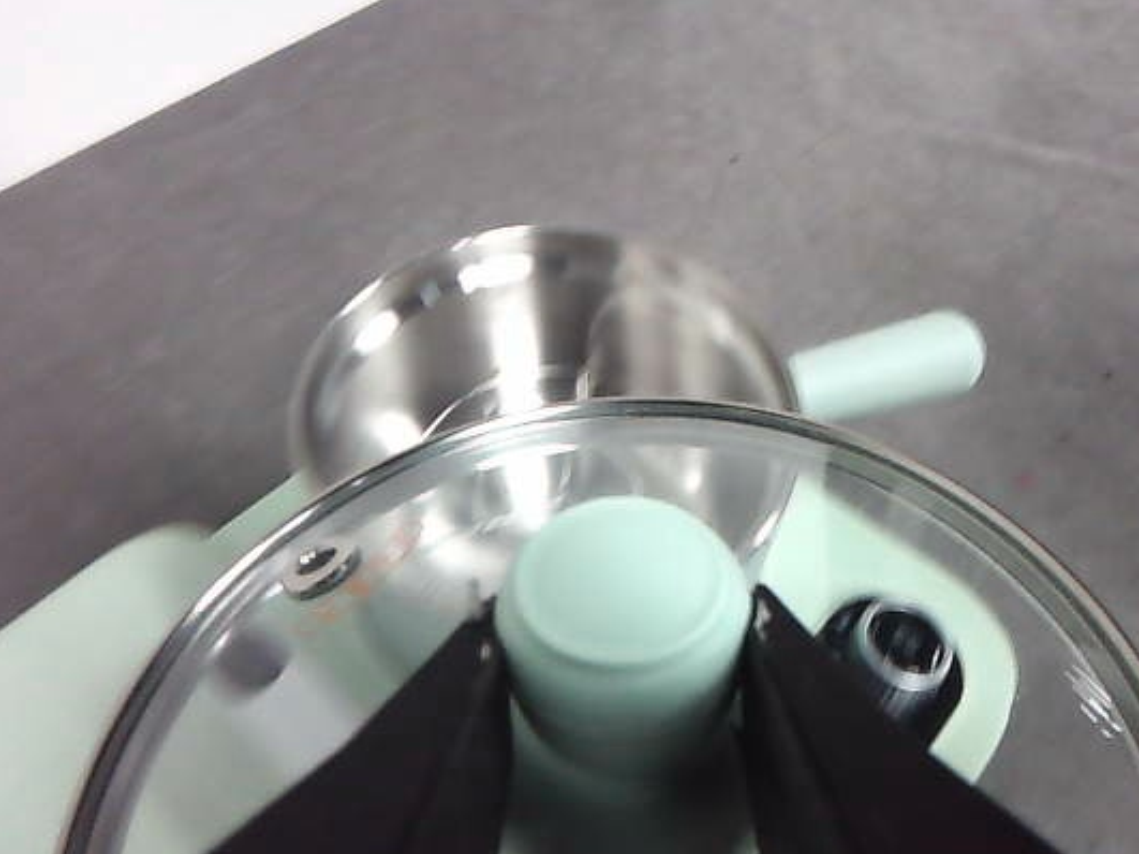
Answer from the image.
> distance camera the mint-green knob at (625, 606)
The mint-green knob at (625, 606) sits about 11 cm away.
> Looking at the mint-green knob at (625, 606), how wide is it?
Around 3 cm across.
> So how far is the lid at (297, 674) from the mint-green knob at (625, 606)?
approx 9 cm
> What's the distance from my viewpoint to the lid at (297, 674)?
Maybe 17 cm.
